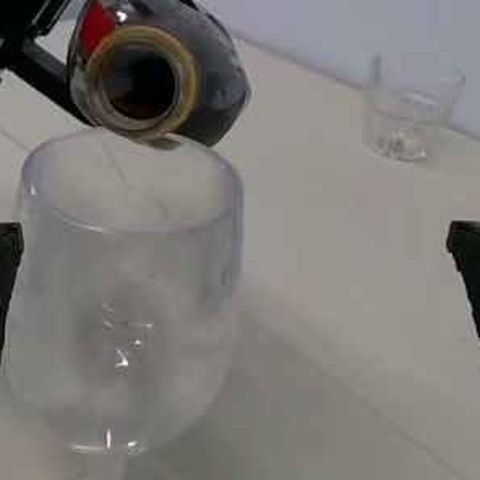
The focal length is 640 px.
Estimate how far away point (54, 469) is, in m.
0.28
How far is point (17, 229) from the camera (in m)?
0.10
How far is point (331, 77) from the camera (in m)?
0.73
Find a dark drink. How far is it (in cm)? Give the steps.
Position in the image: (216, 104)
Edges: (72, 38), (247, 102)
Apparent size = √((247 - 72)² + (102 - 38)²) = 186 px
Physical size ≈ 5.3 cm
Distance from the camera = focal length × physical size / apparent size = 640 × 5.3 / 186 = 18.2 cm
